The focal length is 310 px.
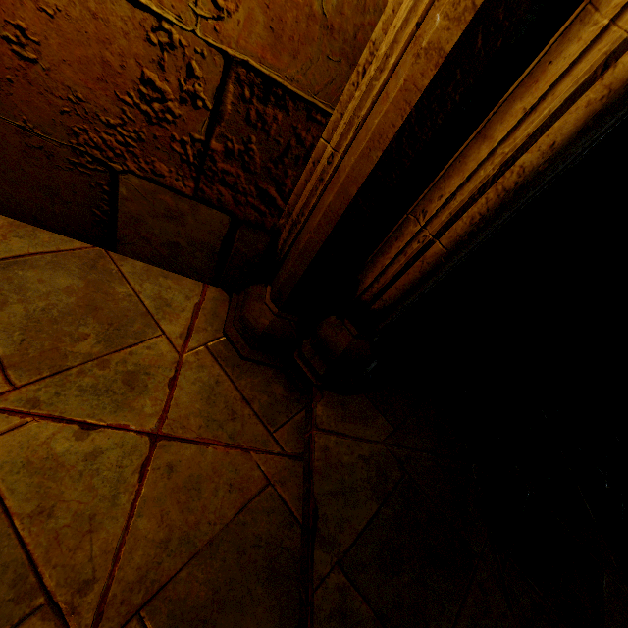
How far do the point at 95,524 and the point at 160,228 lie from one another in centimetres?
131

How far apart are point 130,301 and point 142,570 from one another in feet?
3.84

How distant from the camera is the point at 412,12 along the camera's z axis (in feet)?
3.18

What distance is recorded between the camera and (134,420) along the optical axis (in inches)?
53.2

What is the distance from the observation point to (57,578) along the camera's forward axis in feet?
3.28

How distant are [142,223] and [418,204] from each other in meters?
1.36

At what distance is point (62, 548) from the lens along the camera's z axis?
1.04 metres

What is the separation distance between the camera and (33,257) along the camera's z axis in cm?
155

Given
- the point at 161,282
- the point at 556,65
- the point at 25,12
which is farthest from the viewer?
the point at 161,282

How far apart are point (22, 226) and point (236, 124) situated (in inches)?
50.5

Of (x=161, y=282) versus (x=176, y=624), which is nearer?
(x=176, y=624)

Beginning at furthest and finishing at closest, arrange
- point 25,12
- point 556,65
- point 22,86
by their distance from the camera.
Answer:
point 22,86 → point 25,12 → point 556,65

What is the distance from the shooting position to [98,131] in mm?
1294

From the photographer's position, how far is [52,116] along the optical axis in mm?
1252

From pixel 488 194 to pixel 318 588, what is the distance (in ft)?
5.25

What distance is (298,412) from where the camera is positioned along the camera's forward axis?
68.4 inches

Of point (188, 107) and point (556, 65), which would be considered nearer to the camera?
point (556, 65)

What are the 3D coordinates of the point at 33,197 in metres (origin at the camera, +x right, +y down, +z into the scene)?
(-1.36, -0.56, 1.52)

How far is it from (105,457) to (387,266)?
1398 millimetres

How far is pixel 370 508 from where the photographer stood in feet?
4.95

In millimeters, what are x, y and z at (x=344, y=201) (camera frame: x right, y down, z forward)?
(119, -434, 1212)

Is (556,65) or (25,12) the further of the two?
(25,12)

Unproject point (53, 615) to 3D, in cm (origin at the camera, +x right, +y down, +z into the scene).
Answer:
(-79, 92, 95)
